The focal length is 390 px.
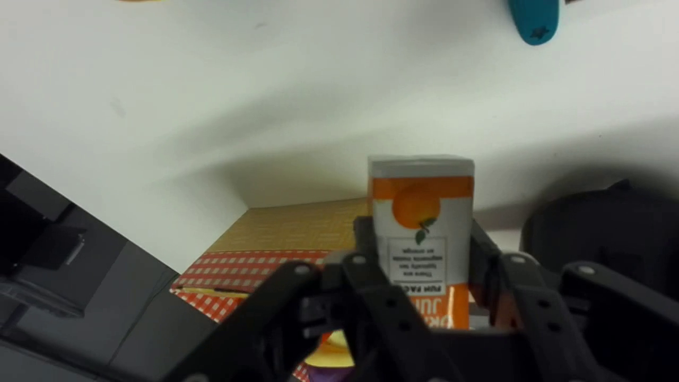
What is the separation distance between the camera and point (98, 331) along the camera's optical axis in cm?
223.7

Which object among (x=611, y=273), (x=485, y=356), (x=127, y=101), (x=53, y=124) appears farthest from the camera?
(x=53, y=124)

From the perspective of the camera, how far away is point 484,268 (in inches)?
5.35

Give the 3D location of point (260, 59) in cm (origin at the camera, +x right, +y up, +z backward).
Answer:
(-4.8, 7.8, -23.0)

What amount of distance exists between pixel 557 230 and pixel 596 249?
22 millimetres

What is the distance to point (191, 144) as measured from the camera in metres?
0.316

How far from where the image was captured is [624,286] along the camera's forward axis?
0.361 ft

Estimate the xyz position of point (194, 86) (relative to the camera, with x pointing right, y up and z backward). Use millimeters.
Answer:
(-99, 71, -263)

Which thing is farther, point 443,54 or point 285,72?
point 285,72

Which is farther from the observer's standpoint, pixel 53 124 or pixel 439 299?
pixel 53 124

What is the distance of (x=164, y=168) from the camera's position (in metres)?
0.359

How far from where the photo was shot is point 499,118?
0.219m

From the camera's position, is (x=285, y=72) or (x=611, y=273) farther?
(x=285, y=72)

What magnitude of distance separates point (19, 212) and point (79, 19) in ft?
5.545

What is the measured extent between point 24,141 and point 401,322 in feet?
1.500

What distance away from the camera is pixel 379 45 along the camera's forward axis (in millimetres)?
203

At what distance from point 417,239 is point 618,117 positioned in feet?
0.444

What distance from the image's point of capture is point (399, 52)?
0.203 metres

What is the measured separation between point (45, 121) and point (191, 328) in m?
2.678

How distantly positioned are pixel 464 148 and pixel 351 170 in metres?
0.084

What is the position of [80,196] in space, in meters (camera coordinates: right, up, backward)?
(-0.310, -0.006, -0.463)

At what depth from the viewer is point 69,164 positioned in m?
0.404

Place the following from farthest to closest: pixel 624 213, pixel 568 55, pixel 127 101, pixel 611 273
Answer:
pixel 127 101
pixel 624 213
pixel 568 55
pixel 611 273
